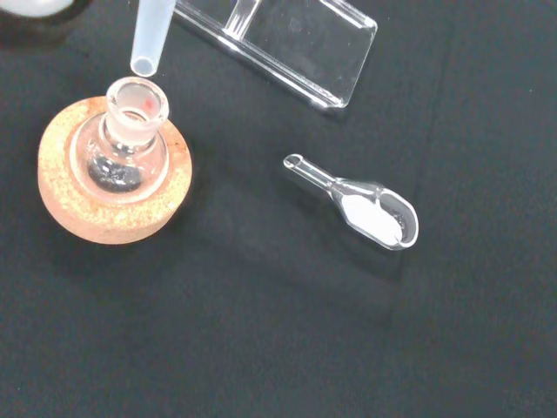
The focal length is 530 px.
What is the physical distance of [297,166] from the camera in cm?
35.1

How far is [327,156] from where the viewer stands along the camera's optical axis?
15.10 inches

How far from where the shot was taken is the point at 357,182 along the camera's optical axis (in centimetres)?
36.0

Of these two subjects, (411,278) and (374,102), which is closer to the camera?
(411,278)

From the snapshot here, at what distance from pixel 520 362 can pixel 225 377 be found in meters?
0.226

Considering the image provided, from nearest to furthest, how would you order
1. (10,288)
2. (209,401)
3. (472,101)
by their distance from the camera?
(10,288)
(209,401)
(472,101)

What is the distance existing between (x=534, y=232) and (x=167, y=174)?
0.314 m

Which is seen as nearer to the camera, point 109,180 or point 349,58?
point 109,180

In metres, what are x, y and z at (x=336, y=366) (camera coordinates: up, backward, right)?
(-0.097, -0.331, 0.034)

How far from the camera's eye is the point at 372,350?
34.5 cm

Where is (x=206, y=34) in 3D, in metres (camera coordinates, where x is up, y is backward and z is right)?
(0.123, -0.375, -0.052)

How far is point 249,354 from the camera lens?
311mm

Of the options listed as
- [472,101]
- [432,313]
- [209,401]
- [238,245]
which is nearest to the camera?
[209,401]

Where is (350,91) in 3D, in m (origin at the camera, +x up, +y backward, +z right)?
(0.090, -0.405, 0.053)

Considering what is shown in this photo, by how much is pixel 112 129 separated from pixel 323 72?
0.203 meters

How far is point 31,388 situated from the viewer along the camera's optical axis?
0.855 ft

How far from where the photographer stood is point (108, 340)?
28.2 centimetres

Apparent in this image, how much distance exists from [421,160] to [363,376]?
6.95 inches

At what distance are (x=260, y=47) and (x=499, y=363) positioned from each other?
28.6 cm

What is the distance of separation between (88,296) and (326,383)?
14.9cm

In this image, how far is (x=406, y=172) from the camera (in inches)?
16.08

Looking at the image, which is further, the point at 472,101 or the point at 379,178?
the point at 472,101

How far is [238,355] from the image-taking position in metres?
0.308
